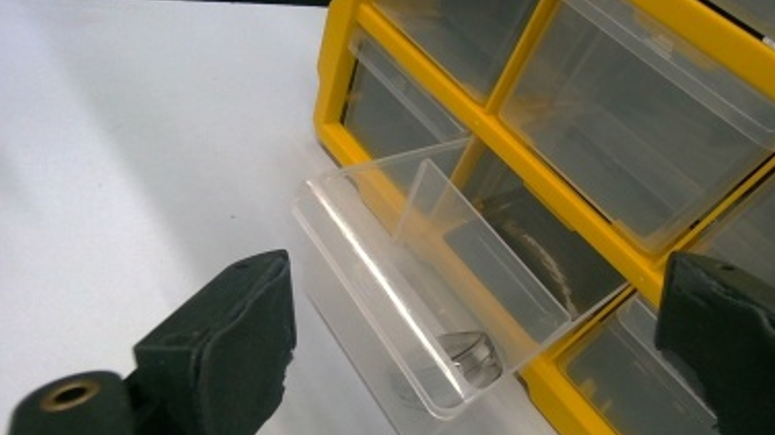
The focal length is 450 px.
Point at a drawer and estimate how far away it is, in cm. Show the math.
Position in the image: (650, 126)
Edges: (534, 54), (728, 190)
Size in pixels = √((728 − 534)² + (190 − 54)²) = 237 px
Physical size ≈ 10.9 cm
Depth = focal length × physical size / size in pixels = 450 × 10.9 / 237 = 20.7 cm
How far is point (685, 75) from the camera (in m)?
0.176
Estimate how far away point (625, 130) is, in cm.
20.3
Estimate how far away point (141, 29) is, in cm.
38.3
